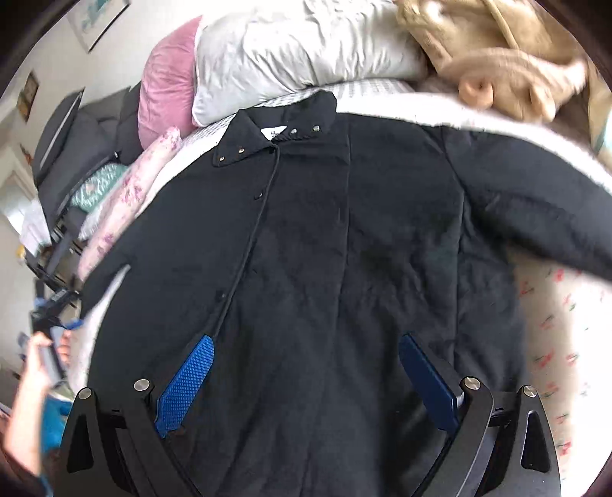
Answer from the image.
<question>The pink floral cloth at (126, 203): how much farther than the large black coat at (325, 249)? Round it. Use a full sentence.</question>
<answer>The pink floral cloth at (126, 203) is farther from the camera than the large black coat at (325, 249) by 23cm.</answer>
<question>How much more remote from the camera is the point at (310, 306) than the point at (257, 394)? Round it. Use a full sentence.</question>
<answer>Along the depth axis, the point at (310, 306) lies beyond the point at (257, 394) by 4cm.</answer>
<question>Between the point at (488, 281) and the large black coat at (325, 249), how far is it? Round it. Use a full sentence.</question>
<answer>The 3D distance between the large black coat at (325, 249) and the point at (488, 281) comes to 16cm.</answer>
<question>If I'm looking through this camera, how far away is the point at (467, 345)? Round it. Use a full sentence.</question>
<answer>In this image, the depth of the point at (467, 345) is roughly 14cm.</answer>
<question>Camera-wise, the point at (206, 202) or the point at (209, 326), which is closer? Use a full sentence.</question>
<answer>Comparing how far the point at (206, 202) and the point at (209, 326) are from the camera, the nearer is the point at (209, 326).</answer>
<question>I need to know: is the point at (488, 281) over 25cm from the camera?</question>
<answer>no</answer>
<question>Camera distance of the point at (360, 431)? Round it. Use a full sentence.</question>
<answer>The point at (360, 431) appears at a camera distance of 13cm.</answer>
